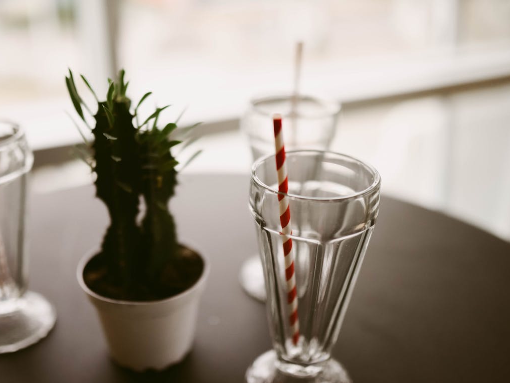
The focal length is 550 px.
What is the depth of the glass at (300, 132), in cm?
78.4
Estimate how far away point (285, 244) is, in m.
0.512
